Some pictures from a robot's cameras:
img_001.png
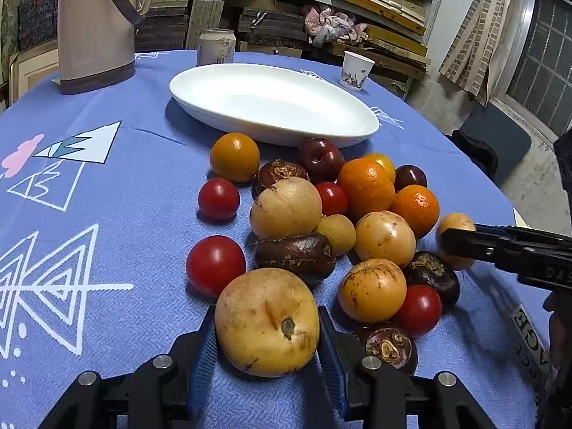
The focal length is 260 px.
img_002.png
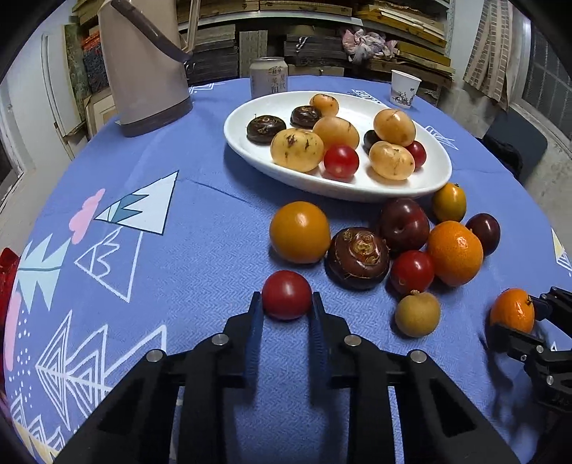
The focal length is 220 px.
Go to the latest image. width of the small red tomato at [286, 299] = 27 millimeters.
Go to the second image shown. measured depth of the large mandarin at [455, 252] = 107 millimeters.
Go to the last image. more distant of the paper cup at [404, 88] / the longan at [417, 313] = The paper cup.
